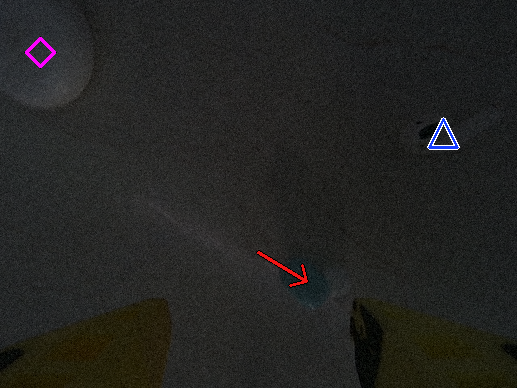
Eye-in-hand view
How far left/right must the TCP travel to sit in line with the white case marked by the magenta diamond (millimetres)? left: 87 mm
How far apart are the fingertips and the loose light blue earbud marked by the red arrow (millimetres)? 36 mm
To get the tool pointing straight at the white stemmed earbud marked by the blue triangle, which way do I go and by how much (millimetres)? right: 60 mm; up: 45 mm
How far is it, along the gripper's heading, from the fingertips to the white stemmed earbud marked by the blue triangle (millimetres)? 33 mm
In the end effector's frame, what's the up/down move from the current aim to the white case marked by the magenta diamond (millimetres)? up: 68 mm
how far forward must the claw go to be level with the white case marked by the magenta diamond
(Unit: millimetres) 69 mm
